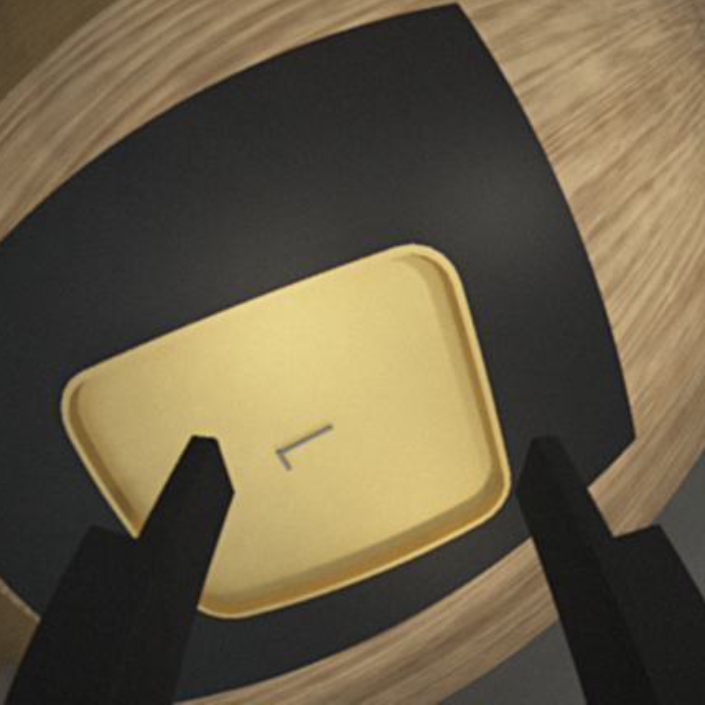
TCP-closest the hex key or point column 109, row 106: The hex key
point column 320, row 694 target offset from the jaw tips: 6.4cm left, then 36.5cm down, then 0.6cm forward
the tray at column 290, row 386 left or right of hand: Left
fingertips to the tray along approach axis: 9.6cm
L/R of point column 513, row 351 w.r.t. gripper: Right
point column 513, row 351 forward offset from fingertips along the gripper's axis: 13.5cm
